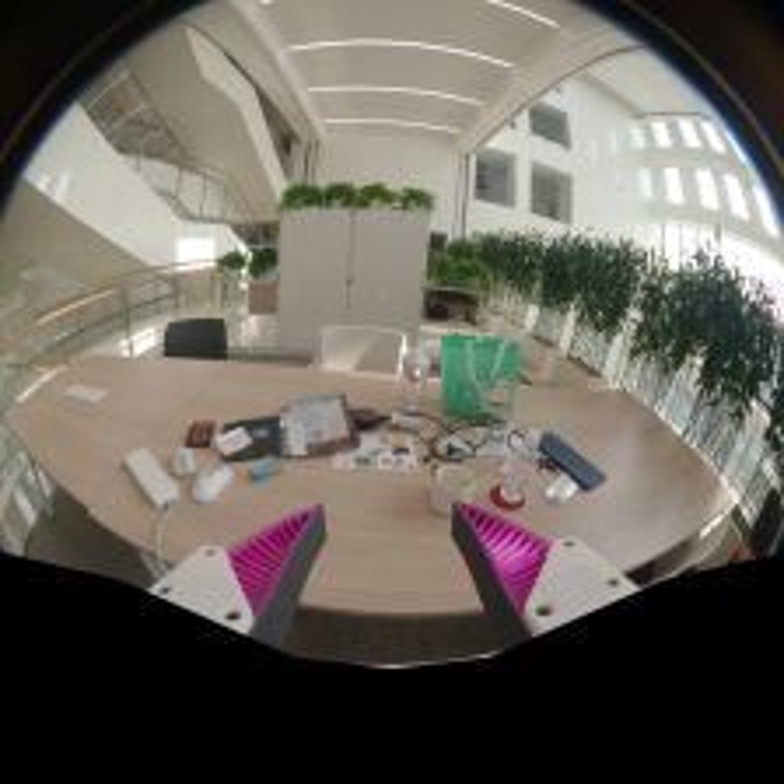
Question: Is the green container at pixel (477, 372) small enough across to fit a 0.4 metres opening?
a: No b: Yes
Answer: b: Yes

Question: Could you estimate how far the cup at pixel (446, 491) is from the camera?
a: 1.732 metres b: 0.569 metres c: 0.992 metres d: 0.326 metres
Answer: b: 0.569 metres

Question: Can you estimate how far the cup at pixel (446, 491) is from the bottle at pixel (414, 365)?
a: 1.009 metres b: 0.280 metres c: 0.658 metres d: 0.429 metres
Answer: d: 0.429 metres

